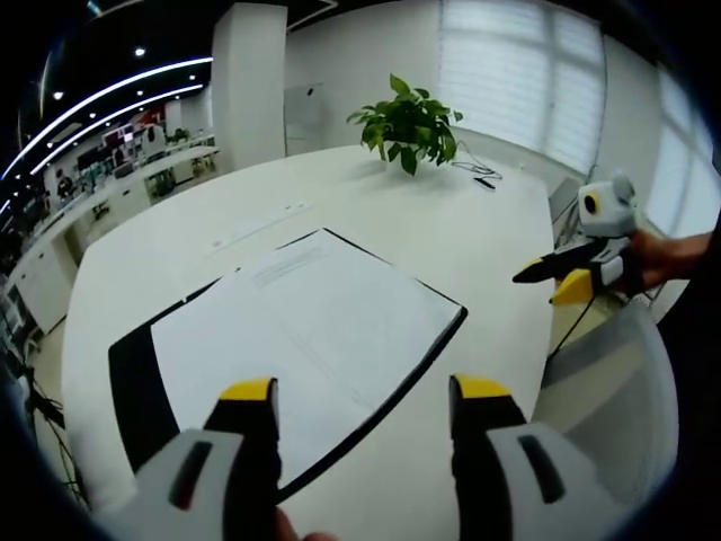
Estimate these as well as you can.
Question: camera distance: the spot at pixel 287,232 less than the spot at pixel 433,340?
(1) No (2) Yes
Answer: 1

Question: What's the distance to the spot at pixel 326,242 from the camera position?
(1) 10.3 inches (2) 4.0 inches (3) 6.4 inches (4) 16.6 inches
Answer: 4

Question: I'm trying to figure out if the spot at pixel 186,335 or the spot at pixel 401,69 is closer to the camera. Which?
(1) the spot at pixel 186,335 (2) the spot at pixel 401,69
Answer: 1

